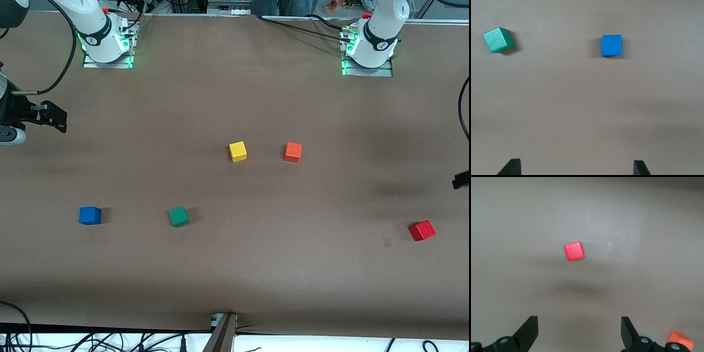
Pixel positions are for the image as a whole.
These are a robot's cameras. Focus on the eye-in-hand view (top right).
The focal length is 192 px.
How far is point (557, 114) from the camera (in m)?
0.566
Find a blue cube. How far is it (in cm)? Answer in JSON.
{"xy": [611, 44], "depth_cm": 48.0}
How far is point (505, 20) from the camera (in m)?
0.515
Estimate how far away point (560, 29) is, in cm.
51.9
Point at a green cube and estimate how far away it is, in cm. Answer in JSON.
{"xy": [497, 40], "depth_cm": 47.6}
